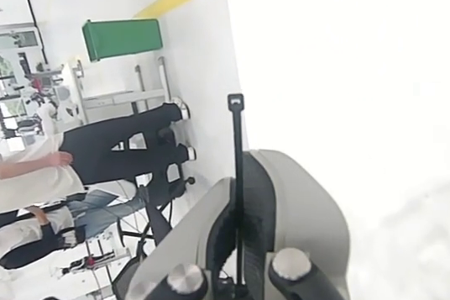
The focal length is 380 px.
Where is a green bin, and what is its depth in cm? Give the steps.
Location: (135, 35)
Edges: (85, 42), (158, 29)
Size in the image = sqrt((158 - 85)^2 + (42 - 29)^2) = 74 px
Actual size ≈ 48.0 cm
Depth = focal length * actual size / size in the image = 380 * 48.0 / 74 = 246.5 cm
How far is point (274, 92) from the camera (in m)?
0.37
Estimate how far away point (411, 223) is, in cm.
25.8
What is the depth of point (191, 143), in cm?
258.4
